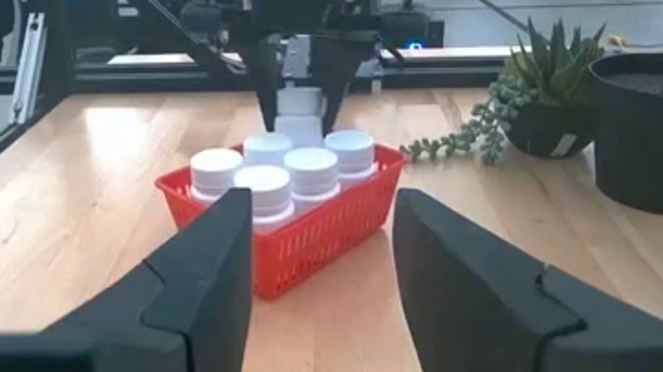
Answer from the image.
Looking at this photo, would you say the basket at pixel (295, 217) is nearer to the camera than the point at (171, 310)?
no

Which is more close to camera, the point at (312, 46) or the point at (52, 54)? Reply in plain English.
Of the point at (312, 46) and the point at (52, 54), the camera is closer to the point at (312, 46).

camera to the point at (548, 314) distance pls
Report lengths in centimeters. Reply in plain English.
Looking through the camera, the point at (548, 314) is about 6.6 centimetres away.

